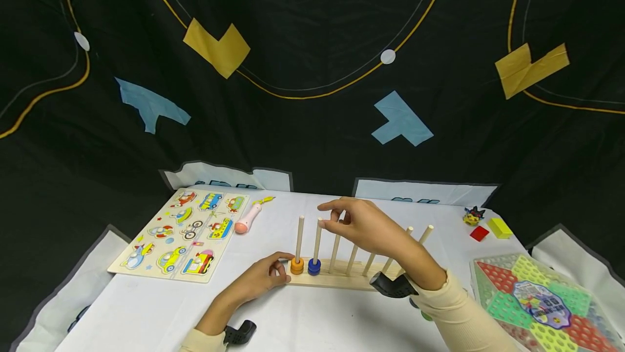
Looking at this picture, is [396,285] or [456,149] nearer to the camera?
[396,285]

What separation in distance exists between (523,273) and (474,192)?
10.05 inches

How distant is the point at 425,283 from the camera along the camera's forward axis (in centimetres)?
30.7

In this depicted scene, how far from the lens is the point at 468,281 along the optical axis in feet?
1.812

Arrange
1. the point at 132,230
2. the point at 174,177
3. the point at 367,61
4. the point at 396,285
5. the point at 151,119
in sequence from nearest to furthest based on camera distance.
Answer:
the point at 396,285 < the point at 367,61 < the point at 151,119 < the point at 132,230 < the point at 174,177

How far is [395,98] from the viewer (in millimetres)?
511

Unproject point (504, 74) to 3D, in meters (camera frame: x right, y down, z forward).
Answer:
(0.358, -0.218, 0.460)

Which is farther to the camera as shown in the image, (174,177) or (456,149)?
(174,177)

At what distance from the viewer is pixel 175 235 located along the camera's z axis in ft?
1.962

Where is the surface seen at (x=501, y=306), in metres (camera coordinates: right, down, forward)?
(0.387, 0.310, 0.506)

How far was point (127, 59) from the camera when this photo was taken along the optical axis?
467 mm

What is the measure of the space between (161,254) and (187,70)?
45.3cm

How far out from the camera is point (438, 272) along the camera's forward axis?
0.310m

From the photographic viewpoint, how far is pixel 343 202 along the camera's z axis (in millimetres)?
372

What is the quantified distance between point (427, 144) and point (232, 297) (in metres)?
0.559

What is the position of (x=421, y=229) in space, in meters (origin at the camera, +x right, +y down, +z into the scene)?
(0.293, 0.174, 0.683)

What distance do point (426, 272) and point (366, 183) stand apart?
16.83 inches

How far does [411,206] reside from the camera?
758mm

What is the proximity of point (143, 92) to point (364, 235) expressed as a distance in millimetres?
548

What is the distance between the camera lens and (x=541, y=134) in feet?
1.825

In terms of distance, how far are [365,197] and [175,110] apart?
1.894 feet

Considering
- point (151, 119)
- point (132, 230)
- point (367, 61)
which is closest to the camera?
point (367, 61)

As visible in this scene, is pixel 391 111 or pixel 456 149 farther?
pixel 456 149
